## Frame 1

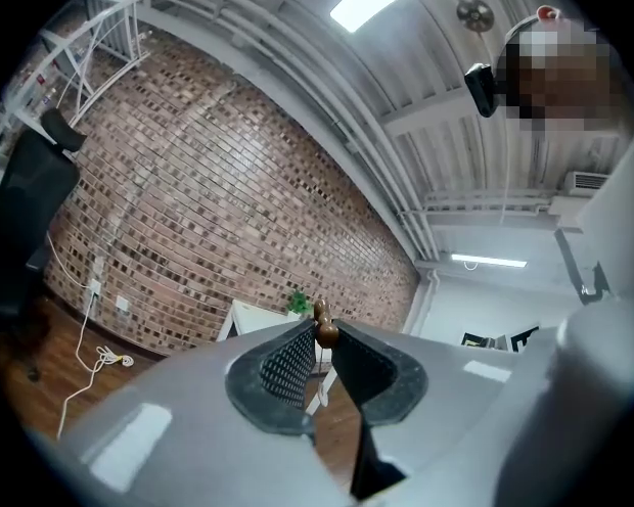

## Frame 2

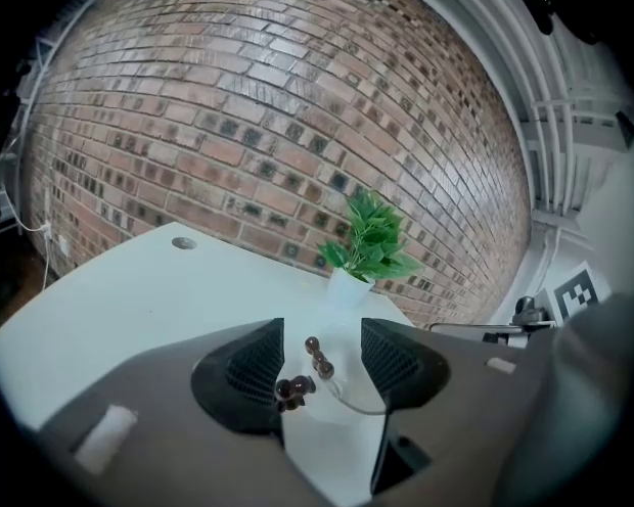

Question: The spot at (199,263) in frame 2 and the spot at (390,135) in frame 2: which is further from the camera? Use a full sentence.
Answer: Out of the spot at (199,263) in frame 2 and the spot at (390,135) in frame 2, the one further from the camera is the spot at (390,135) in frame 2.

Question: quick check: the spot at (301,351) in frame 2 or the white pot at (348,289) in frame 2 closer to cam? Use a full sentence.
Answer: Looking at the spot at (301,351) in frame 2 and the white pot at (348,289) in frame 2, what sits nearer the lens is the spot at (301,351) in frame 2.

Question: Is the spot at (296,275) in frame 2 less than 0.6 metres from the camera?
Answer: yes

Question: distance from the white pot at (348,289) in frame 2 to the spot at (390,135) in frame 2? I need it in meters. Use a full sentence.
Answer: Between the white pot at (348,289) in frame 2 and the spot at (390,135) in frame 2, the distance is 0.47 metres.

